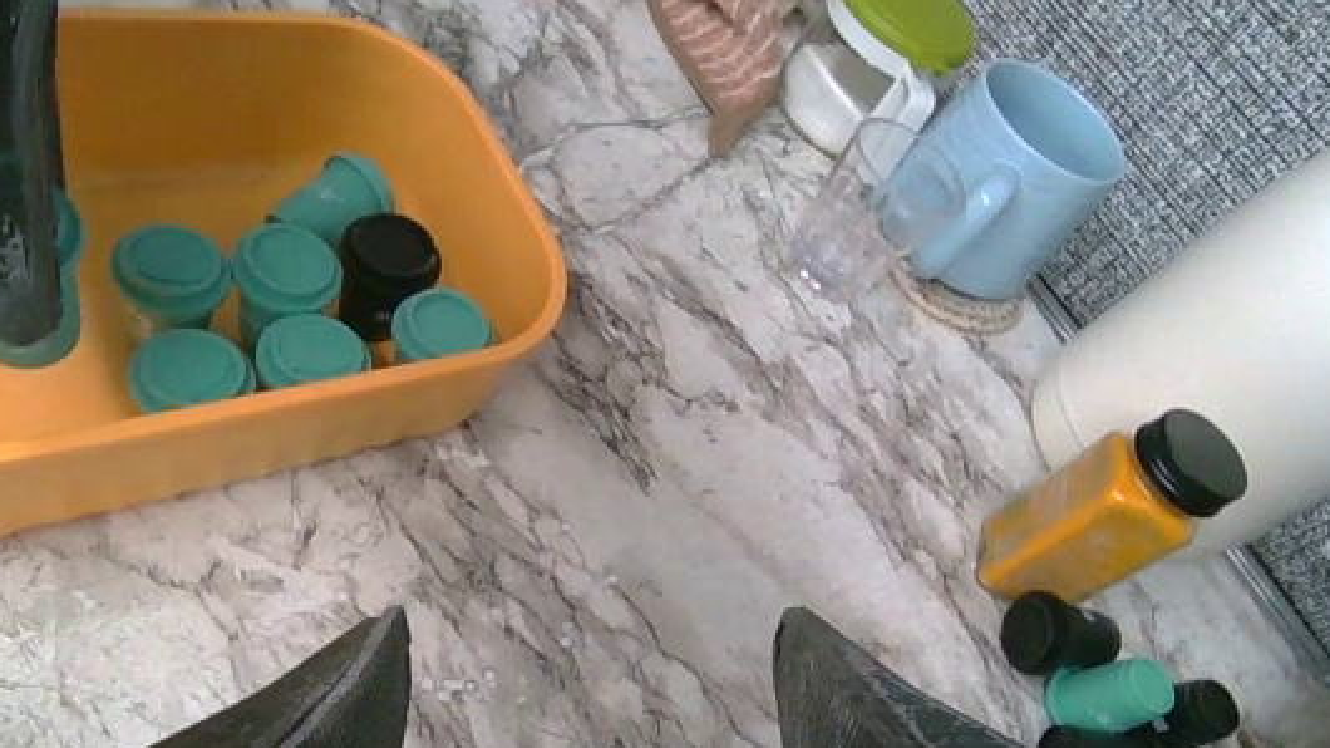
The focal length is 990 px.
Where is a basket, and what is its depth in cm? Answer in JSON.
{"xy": [104, 483], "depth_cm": 28.1}
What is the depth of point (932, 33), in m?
0.515
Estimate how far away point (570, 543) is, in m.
0.375
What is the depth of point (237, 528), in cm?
32.7
